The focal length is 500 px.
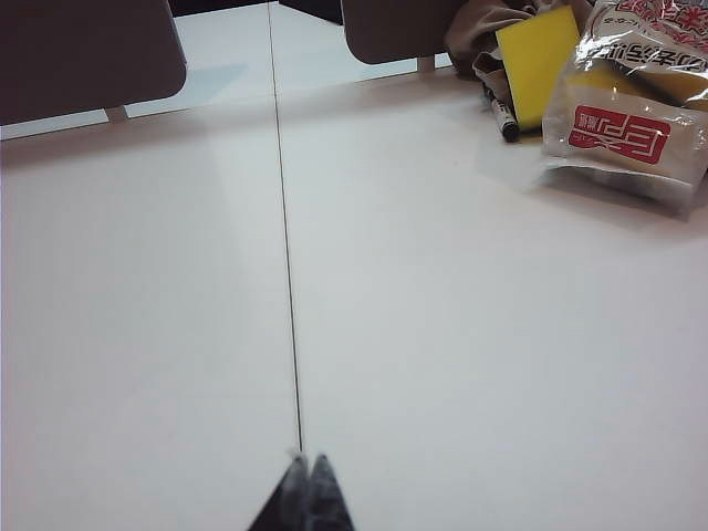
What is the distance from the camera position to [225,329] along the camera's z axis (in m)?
0.307

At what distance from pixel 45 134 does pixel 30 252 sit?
1.006ft

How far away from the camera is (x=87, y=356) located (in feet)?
0.987

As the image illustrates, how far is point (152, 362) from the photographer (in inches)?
11.47

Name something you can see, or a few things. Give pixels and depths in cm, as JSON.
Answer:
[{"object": "plastic snack bag", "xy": [631, 111], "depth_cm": 34.2}]

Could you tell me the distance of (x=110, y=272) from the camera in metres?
0.371

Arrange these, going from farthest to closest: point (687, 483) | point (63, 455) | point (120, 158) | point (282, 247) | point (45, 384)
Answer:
point (120, 158)
point (282, 247)
point (45, 384)
point (63, 455)
point (687, 483)

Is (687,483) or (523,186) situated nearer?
(687,483)

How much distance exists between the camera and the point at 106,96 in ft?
2.001

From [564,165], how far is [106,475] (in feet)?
1.166

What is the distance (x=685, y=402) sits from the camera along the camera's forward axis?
0.231 meters

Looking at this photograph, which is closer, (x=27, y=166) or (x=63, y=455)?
(x=63, y=455)

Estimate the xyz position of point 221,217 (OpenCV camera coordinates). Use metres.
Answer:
(-0.115, -0.039, 0.419)

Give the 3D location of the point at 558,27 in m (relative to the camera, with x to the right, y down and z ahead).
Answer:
(0.182, -0.218, 0.465)

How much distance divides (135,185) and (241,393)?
0.307m

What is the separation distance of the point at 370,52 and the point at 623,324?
1.626 ft

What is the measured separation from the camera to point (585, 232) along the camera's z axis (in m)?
0.344

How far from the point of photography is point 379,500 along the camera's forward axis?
210mm
